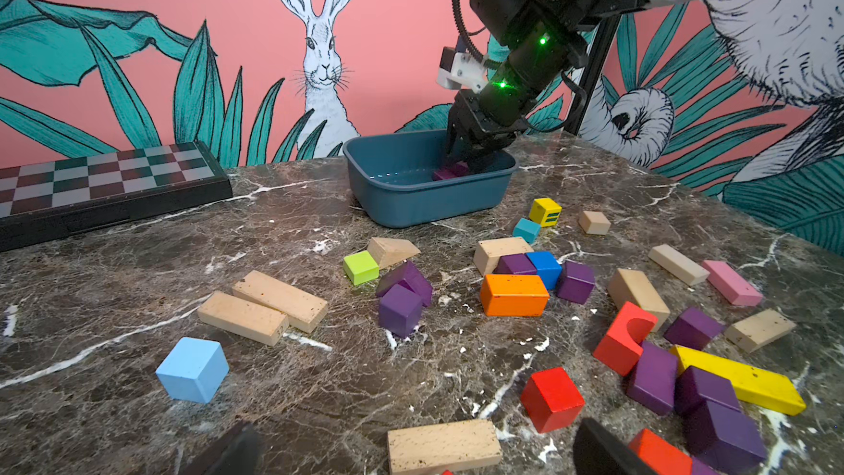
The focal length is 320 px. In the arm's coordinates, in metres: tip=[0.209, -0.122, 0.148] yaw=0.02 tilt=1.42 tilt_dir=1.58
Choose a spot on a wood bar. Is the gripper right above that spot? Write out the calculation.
Wood bar: pixel (443, 447)
Where the gripper would land: below the image
Error right in the image ≈ 0.031 m
Error up in the image ≈ 0.054 m
Image right, in the arm's axes = (cos(yaw), sin(yaw)) = (cos(0.02), sin(0.02)) = (1.000, 0.020)
Image up, in the arm's axes = (-sin(yaw), cos(yaw)) = (-0.020, 1.000)
Move = error right × image right + error up × image up = 0.031 × (1.000, 0.020) + 0.054 × (-0.020, 1.000) = (0.030, 0.055) m
Goal = tip + move = (0.209, -0.122) + (0.030, 0.055) = (0.239, -0.067) m
Distance to move = √(0.030² + 0.055²) = 0.063 m
Lined up (within 0.02 m)? 0.063 ≥ 0.02, so no
